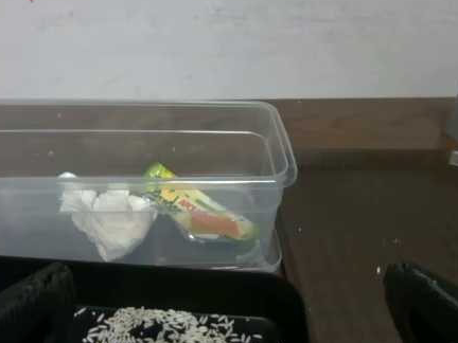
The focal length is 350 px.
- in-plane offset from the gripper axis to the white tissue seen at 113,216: left by 8.5 cm and down by 8.1 cm
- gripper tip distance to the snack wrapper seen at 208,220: 17.1 cm
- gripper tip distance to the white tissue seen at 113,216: 18.4 cm
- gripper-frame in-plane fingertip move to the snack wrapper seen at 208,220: left by 1.5 cm and down by 8.8 cm
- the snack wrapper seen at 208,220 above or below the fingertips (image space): above
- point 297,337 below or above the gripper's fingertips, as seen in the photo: below
